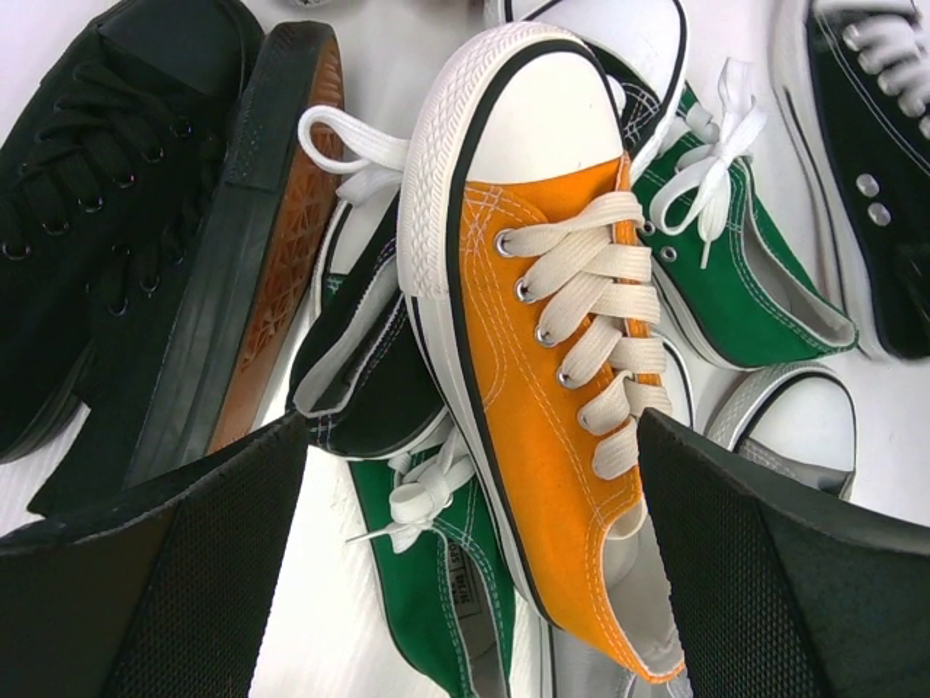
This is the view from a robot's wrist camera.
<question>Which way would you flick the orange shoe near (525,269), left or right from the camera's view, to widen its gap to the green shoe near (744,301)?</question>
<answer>Left</answer>
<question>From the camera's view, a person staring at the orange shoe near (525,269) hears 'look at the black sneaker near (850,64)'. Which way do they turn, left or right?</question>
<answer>Right</answer>
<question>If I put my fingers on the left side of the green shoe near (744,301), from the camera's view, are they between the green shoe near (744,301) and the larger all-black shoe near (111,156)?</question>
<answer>Yes</answer>
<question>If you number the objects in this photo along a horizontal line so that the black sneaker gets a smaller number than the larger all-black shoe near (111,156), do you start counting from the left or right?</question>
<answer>Right</answer>
